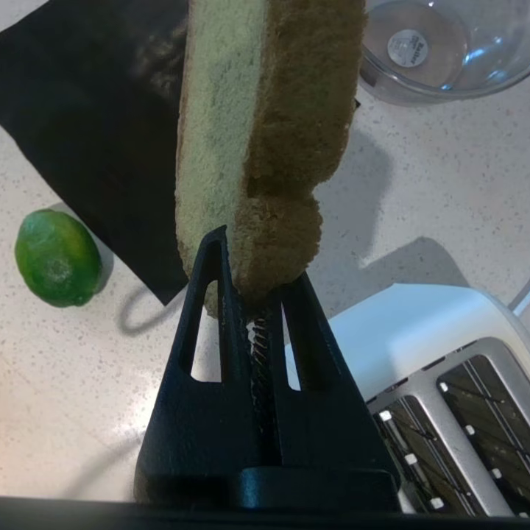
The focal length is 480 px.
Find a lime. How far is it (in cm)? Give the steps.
Location: (59, 255)
Endpoints: (22, 221), (95, 295)
Size in pixels = sqrt((95 - 22)**2 + (295 - 221)**2) = 104 px
Real size ~ 8.0 cm
Depth = focal length * real size / size in pixels = 480 * 8.0 / 104 = 36.9 cm
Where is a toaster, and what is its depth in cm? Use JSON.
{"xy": [461, 398], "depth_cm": 24.5}
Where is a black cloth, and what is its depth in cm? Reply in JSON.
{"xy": [94, 110], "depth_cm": 40.5}
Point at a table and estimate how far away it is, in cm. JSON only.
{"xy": [425, 220], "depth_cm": 41.2}
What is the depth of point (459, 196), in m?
0.412
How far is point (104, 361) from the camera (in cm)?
39.4
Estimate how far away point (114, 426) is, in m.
0.389
